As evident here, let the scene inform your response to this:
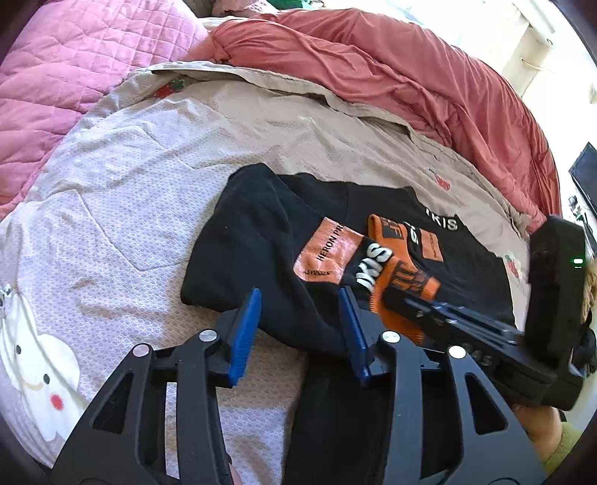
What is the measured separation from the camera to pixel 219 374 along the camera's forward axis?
0.062 metres

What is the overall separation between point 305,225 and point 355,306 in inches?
4.34

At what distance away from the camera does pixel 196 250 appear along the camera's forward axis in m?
0.160

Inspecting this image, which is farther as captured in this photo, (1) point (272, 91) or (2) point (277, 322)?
(1) point (272, 91)

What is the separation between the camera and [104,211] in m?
0.164

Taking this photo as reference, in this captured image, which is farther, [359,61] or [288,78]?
[359,61]

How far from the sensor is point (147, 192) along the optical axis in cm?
19.5

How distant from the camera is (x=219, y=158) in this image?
25.3 centimetres

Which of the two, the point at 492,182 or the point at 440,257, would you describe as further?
the point at 492,182

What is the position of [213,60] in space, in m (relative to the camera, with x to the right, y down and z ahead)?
(-0.227, -0.478, 0.449)

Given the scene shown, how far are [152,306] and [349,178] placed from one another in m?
0.287

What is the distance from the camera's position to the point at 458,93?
44.5 cm

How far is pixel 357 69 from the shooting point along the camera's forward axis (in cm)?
43.5

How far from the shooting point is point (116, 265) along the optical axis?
0.144 metres

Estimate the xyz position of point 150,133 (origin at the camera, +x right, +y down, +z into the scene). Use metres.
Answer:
(-0.196, -0.140, 0.237)

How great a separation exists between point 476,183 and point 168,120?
0.767 metres

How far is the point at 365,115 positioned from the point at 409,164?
0.163 m

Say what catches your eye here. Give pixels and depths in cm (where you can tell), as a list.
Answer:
- beige sheet (149, 179): 20.4 cm
- red duvet (410, 82): 45.2 cm
- pink quilted blanket (56, 75)
